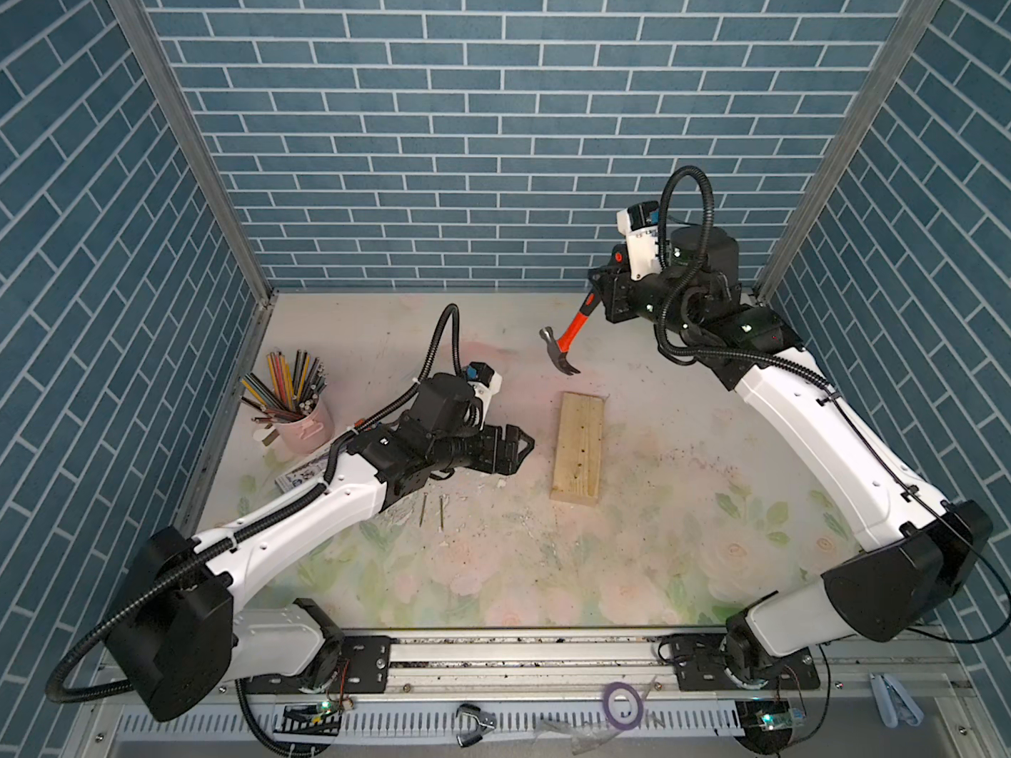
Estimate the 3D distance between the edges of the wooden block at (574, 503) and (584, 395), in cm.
20.7
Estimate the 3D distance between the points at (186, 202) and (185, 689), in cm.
84.0
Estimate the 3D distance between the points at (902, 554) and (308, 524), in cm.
49.3
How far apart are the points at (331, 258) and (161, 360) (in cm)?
42.8
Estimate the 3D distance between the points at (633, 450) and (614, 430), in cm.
5.2
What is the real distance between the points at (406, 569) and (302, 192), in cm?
74.5
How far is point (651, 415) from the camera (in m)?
1.032
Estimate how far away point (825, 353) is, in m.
1.061
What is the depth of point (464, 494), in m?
0.922
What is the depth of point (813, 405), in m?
0.482
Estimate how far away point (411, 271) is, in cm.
123.5
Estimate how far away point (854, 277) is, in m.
0.969
